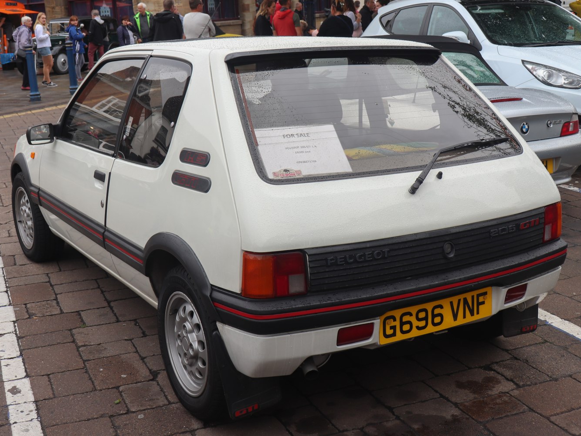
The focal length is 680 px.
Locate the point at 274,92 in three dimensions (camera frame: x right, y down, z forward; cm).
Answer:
(-7, -55, 296)

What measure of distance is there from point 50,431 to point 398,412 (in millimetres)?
1572

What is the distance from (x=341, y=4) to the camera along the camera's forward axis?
11.0 meters

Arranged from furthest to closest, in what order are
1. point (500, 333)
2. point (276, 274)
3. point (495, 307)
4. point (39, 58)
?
point (39, 58) > point (500, 333) > point (495, 307) > point (276, 274)

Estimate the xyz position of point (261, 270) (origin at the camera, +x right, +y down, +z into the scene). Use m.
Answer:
(-0.11, 0.20, 2.53)

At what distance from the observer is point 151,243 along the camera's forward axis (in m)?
3.14

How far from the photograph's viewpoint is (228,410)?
9.32 ft

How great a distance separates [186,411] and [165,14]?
1212cm

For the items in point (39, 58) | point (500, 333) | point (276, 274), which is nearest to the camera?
point (276, 274)

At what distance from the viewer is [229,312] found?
2.62 m

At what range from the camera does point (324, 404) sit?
319 centimetres

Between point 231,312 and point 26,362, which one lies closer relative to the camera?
point 231,312

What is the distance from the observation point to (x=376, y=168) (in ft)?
9.36

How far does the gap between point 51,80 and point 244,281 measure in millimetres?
17913

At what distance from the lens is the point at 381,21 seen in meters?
9.59

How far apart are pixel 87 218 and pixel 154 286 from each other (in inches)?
34.4

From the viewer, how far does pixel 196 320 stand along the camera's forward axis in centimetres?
296

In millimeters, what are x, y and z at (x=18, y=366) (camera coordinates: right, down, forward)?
(-1470, 800, 3646)

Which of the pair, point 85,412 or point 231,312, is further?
point 85,412

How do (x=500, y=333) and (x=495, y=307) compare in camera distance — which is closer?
(x=495, y=307)

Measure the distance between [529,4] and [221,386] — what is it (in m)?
7.42

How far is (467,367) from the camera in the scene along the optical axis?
3498 millimetres

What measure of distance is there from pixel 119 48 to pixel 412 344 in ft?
8.14
